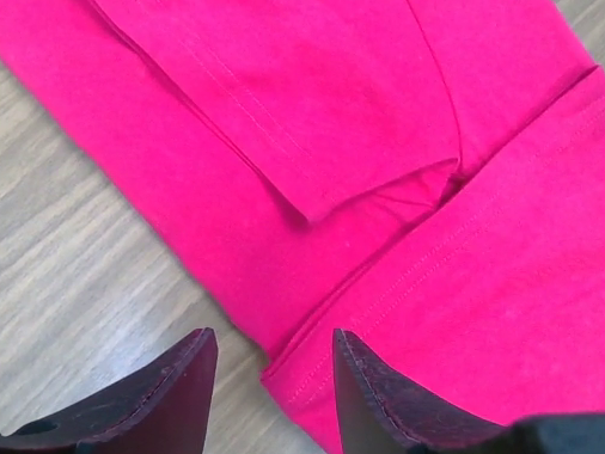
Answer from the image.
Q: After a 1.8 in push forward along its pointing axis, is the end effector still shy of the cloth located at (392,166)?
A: Yes.
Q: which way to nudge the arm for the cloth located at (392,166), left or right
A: right
